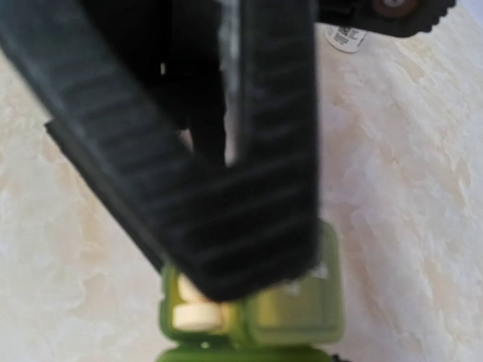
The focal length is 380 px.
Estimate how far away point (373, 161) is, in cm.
25.2
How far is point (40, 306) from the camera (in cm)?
15.5
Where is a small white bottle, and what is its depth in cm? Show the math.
Location: (346, 39)
Endpoints: (326, 38), (363, 41)
Size in pixels = √((363 - 326)² + (41 - 38)²) = 37 px
Actual size ≈ 3.1 cm
Depth = focal length · actual size / size in pixels = 380 · 3.1 / 37 = 31.8 cm
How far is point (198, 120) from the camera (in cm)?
13.7
